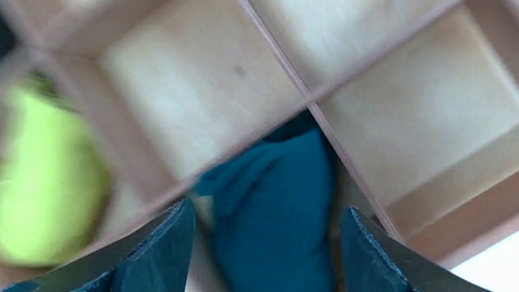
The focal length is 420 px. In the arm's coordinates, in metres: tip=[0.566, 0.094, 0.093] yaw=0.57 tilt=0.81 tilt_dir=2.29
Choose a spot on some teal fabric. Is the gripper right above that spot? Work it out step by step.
Teal fabric: pixel (271, 194)
Spot straight below the gripper: (279, 204)
Error right in the picture ~ -0.003 m
Error up in the picture ~ 0.004 m
Picture right, in the arm's axes = (cos(yaw), sin(yaw)) = (cos(0.57), sin(0.57)) = (0.842, 0.540)
Picture up, in the arm's axes = (-sin(yaw), cos(yaw)) = (-0.540, 0.842)
Move = error right * picture right + error up * picture up = -0.003 * (0.842, 0.540) + 0.004 * (-0.540, 0.842) = (-0.005, 0.002) m
Goal = tip + move = (0.566, 0.094) + (-0.005, 0.002) = (0.561, 0.096) m
Distance to move = sqrt((-0.005)**2 + 0.002**2) = 0.005 m
Lined up (within 0.02 m)? 0.005 < 0.02, so yes
